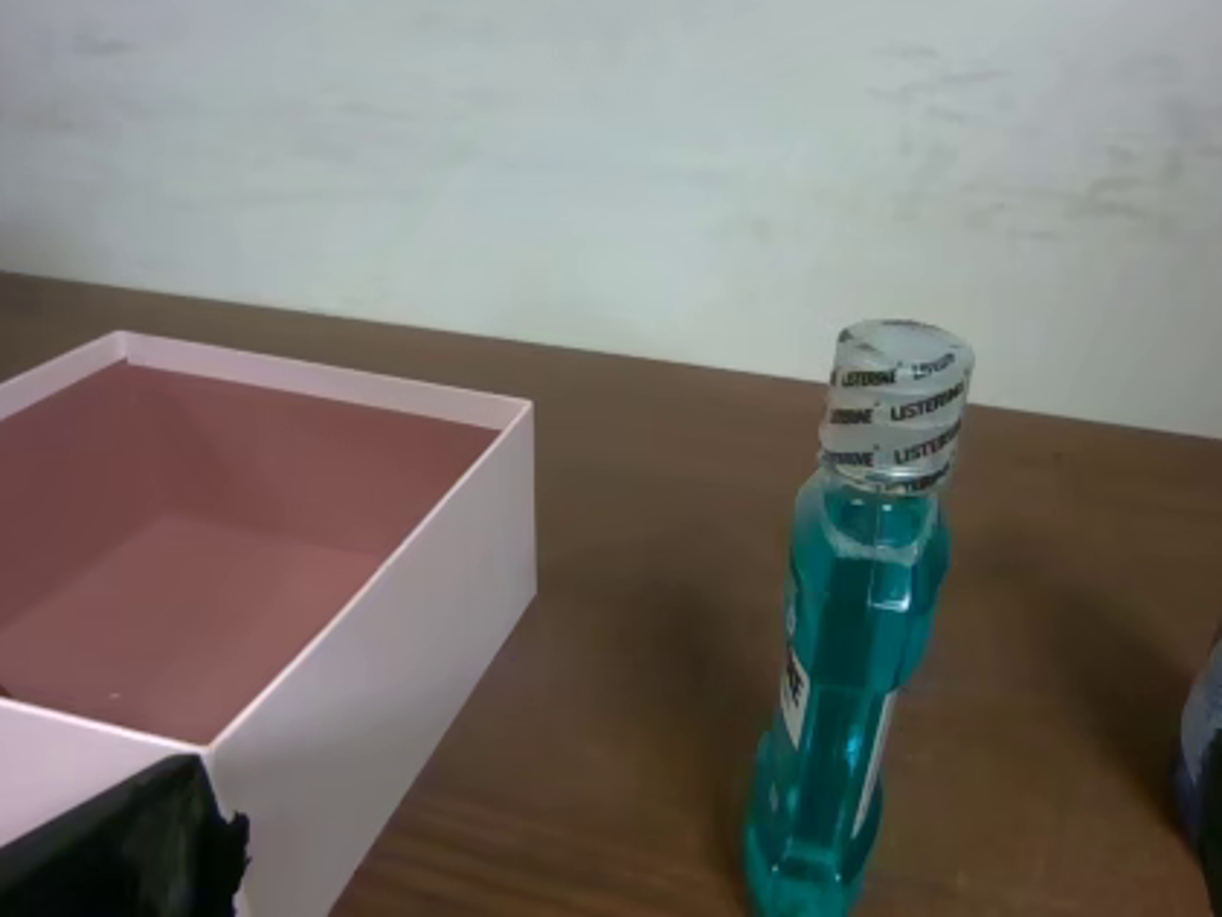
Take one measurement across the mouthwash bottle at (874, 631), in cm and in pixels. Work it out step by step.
Actual size ≈ 3.3 cm
Opposite edges: (786, 618), (926, 640)
Size in the image = √((926 - 786)² + (640 - 618)²) = 142 px
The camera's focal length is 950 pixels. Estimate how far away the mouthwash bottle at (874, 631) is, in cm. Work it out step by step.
Depth = focal length · actual size / size in the image = 950 · 3.3 / 142 = 22.1 cm
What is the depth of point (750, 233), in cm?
59.3
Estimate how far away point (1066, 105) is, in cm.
52.1
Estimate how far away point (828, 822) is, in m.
0.250
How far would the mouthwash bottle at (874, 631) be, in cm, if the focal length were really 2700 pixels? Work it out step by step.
Depth = focal length · actual size / size in the image = 2700 · 3.3 / 142 = 62.7 cm
